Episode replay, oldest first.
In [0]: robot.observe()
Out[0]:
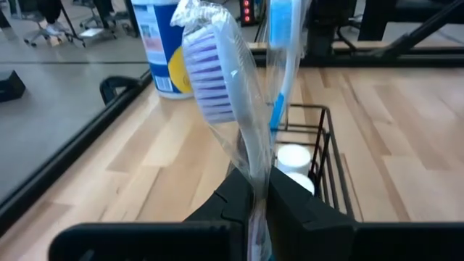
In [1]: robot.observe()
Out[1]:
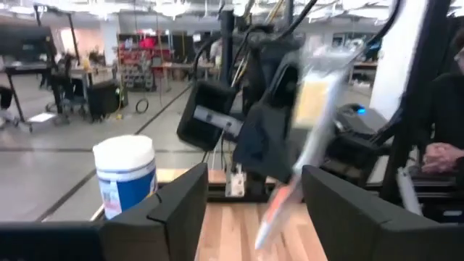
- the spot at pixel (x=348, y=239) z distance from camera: 2.8 inches
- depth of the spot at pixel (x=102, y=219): 23.2 inches
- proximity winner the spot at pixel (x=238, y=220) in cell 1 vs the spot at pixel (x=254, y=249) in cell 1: the spot at pixel (x=254, y=249) in cell 1
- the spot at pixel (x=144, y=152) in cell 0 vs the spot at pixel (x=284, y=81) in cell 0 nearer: the spot at pixel (x=284, y=81) in cell 0
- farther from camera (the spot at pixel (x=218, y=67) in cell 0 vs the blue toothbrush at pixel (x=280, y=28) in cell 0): the blue toothbrush at pixel (x=280, y=28) in cell 0
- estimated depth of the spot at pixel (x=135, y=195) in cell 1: 19.3 inches
